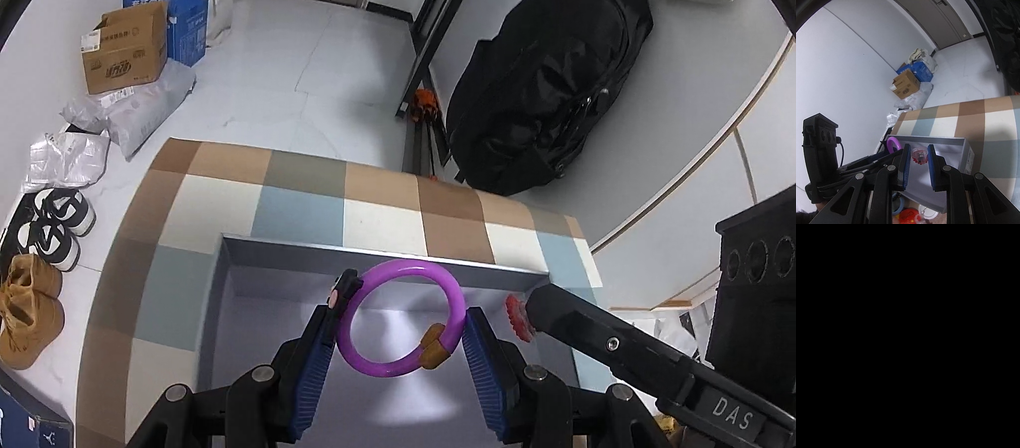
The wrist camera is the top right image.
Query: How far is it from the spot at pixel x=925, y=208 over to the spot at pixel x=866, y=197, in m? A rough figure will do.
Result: about 0.14 m
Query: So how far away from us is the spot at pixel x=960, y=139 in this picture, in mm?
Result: about 120 mm
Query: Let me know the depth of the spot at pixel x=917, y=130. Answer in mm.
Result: about 282 mm
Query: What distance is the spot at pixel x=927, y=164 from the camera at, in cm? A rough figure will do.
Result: about 19 cm
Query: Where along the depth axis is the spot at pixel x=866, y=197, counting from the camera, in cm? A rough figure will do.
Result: about 5 cm
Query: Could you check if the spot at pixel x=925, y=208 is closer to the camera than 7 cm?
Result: nope
